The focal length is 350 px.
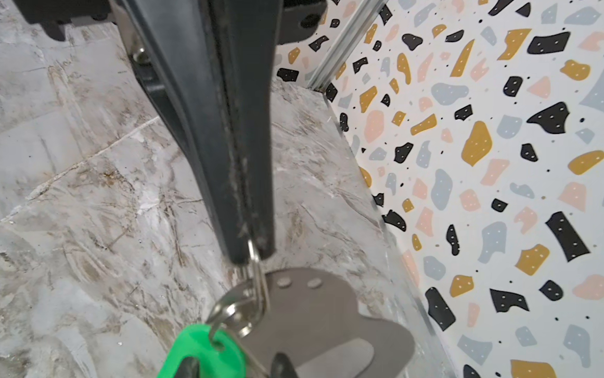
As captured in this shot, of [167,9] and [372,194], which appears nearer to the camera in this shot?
[167,9]

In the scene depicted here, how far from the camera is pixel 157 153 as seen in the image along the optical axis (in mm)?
456

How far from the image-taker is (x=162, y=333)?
331mm

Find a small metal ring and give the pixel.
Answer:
[257,286]

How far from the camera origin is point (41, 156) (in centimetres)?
35.2

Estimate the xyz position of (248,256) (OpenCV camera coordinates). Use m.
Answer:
(-0.013, 0.014, 0.079)

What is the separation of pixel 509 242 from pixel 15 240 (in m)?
0.605

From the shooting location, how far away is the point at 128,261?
34.9 cm

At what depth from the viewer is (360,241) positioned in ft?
1.958

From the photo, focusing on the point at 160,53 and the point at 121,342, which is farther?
the point at 121,342

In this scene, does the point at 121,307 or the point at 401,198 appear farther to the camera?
the point at 401,198

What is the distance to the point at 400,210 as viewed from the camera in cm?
68.5

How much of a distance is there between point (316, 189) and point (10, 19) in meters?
0.536

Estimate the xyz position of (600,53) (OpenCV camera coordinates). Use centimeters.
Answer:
(35.1, -15.6, 49.7)

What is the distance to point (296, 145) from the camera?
661mm

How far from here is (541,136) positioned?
1.747 ft

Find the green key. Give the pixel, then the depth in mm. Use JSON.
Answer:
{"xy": [218, 366], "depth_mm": 94}

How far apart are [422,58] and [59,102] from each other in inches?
24.17

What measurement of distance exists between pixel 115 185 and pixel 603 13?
625mm
